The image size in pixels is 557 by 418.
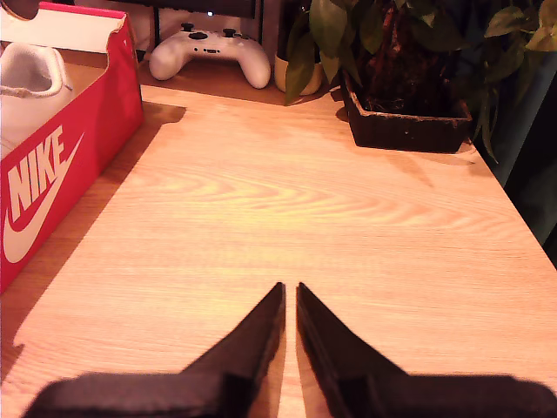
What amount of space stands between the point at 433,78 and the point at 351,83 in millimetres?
103

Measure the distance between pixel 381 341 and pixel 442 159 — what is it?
251 mm

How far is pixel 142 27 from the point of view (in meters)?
0.560

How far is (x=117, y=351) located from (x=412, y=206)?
26.2cm

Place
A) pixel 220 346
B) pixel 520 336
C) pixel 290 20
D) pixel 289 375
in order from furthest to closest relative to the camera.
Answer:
pixel 290 20 → pixel 520 336 → pixel 289 375 → pixel 220 346

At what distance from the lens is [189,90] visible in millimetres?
512

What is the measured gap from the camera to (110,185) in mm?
346

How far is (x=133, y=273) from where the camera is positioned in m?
0.274

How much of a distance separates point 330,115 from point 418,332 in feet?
1.012

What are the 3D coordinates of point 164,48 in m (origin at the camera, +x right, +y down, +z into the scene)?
(-0.154, -0.209, 0.516)

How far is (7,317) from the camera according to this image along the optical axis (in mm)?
240

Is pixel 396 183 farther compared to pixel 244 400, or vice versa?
pixel 396 183

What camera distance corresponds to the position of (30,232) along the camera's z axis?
26.9cm

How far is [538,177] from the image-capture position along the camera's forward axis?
59.6 cm

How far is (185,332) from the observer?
0.242 m

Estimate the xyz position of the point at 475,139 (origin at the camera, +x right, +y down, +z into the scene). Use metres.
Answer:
(0.226, -0.082, 0.468)

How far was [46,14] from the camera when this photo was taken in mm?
370

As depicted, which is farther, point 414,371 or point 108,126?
point 108,126

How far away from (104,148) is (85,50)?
0.359 feet

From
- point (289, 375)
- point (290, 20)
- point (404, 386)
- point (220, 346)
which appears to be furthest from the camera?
point (290, 20)

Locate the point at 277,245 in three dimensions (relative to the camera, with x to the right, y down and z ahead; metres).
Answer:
(-0.005, 0.028, 0.306)

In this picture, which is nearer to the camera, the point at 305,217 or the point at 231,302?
the point at 231,302

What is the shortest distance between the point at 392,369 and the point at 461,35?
1.339 ft
